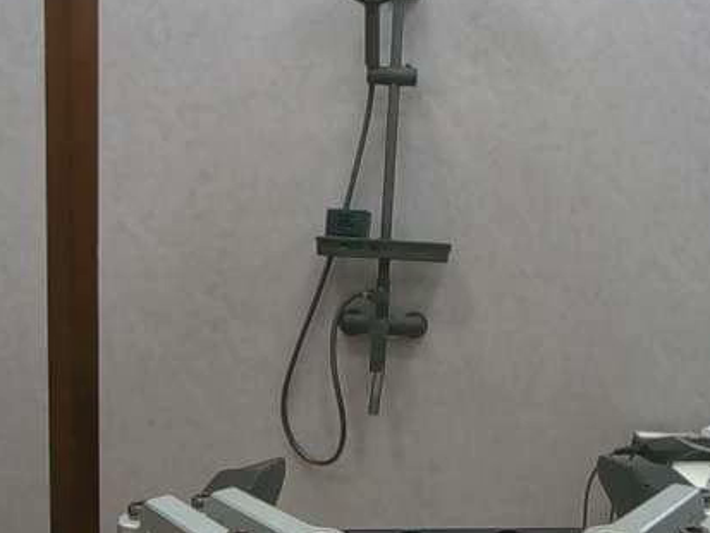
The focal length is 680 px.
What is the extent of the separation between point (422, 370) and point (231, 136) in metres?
0.673

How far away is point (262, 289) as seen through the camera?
1.551 metres

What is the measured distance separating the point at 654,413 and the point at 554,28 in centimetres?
87.3

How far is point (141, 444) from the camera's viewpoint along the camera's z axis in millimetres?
1593

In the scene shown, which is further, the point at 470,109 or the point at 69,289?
the point at 470,109

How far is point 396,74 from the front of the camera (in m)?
1.432

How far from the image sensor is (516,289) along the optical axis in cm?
148.2

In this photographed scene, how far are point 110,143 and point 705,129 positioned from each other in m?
1.312

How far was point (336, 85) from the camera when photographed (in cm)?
152.2

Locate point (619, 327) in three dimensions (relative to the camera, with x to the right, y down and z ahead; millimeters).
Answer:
(587, 135, 1454)

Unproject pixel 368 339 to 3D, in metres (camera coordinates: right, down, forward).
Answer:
(0.032, 0.165, 1.517)

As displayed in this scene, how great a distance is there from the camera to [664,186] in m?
1.437

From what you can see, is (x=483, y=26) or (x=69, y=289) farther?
(x=483, y=26)

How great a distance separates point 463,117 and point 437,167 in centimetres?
12.1

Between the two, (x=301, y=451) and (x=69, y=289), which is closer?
(x=69, y=289)

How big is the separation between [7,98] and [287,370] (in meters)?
0.882

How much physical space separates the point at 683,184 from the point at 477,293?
50.5 centimetres

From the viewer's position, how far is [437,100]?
58.92 inches

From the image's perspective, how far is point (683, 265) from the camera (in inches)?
56.48

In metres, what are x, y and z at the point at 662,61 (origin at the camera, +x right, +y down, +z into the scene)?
(0.660, -0.441, 1.433)

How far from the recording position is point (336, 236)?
4.589ft
